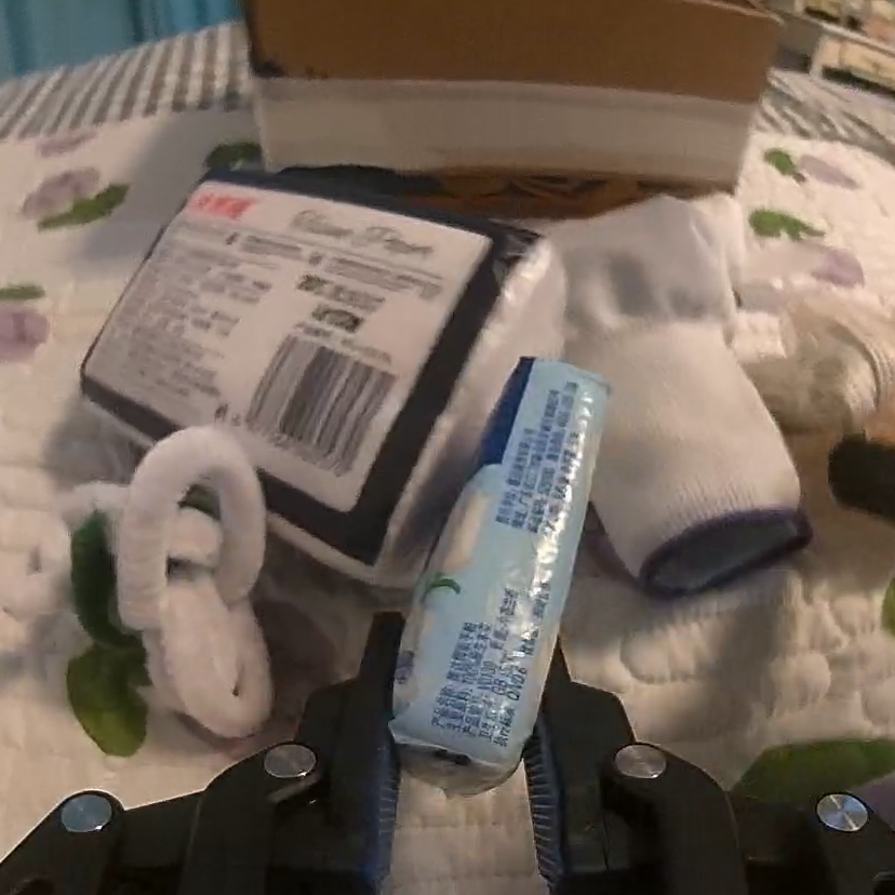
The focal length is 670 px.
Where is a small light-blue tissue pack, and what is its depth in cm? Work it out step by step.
Position in the image: (508, 563)
Edges: (430, 556), (567, 592)
Size in the image = sqrt((567 - 430)^2 + (592 - 556)^2) = 142 px
Physical size ≈ 2.1 cm
Distance from the camera = focal length * physical size / size in the image = 670 * 2.1 / 142 = 9.9 cm
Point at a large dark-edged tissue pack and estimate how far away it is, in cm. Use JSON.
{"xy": [314, 345], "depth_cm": 13.7}
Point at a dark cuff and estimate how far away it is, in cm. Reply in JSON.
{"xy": [727, 553], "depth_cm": 15.4}
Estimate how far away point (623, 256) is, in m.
0.18
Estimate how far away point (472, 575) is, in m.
0.09
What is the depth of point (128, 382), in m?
0.15
